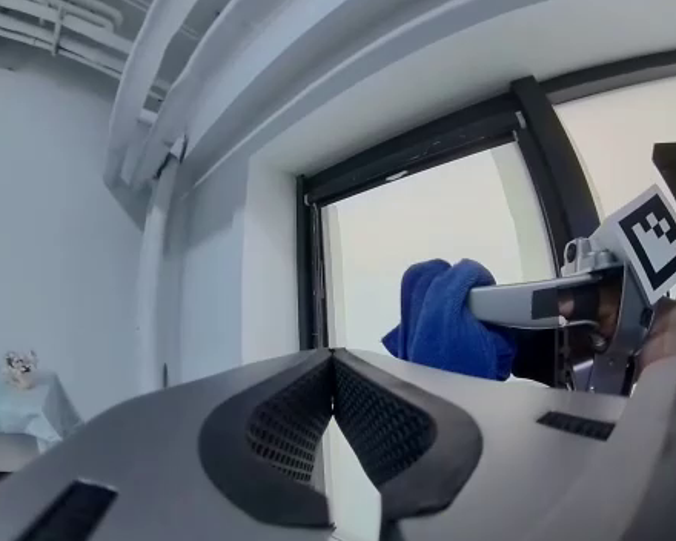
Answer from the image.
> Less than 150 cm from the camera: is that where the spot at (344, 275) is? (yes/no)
Yes.
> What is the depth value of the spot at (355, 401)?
It's 9.1 cm away.
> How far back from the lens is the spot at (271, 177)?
About 86.8 cm.
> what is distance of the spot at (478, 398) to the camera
It's 6.3 cm away.
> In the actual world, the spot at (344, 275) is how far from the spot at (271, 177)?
~50.7 cm
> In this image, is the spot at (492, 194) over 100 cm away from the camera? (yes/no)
No.
